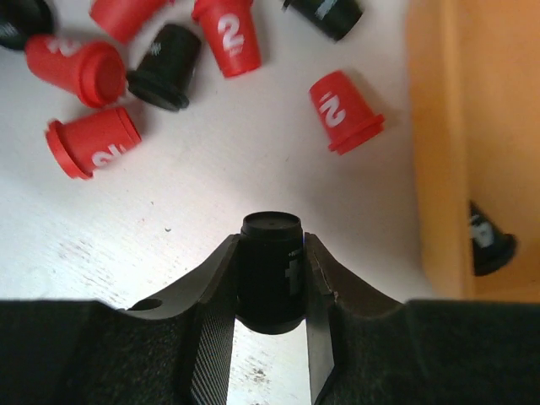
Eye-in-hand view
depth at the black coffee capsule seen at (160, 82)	17.2 cm
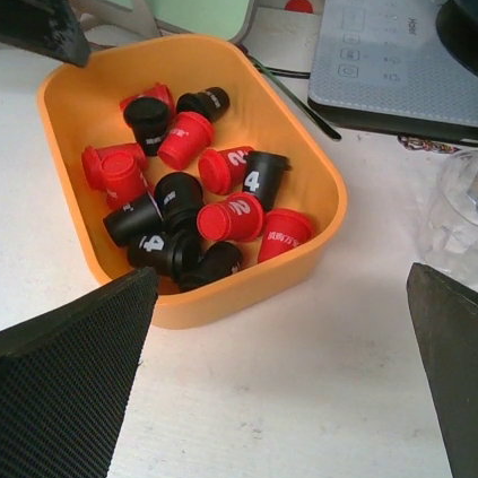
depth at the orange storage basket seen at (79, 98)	36.6 cm
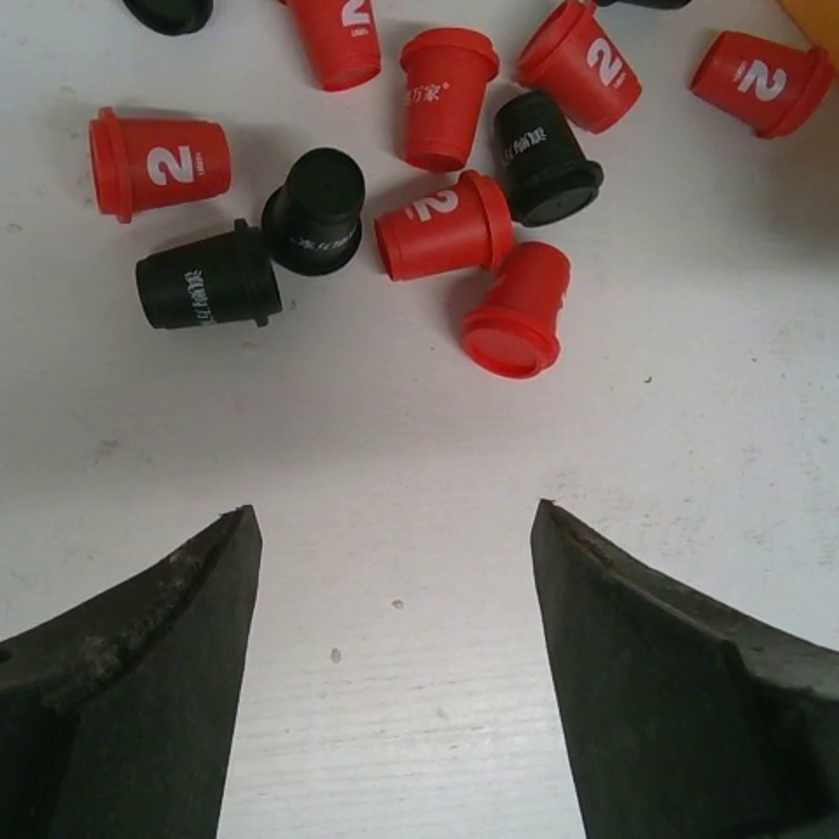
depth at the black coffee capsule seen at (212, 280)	22.0 cm
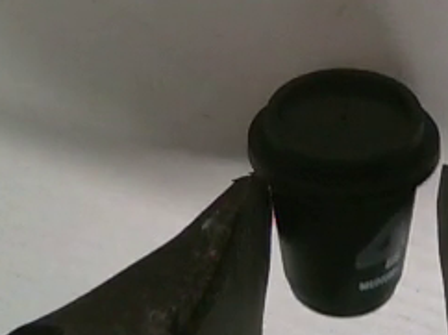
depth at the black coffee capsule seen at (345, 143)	12.3 cm
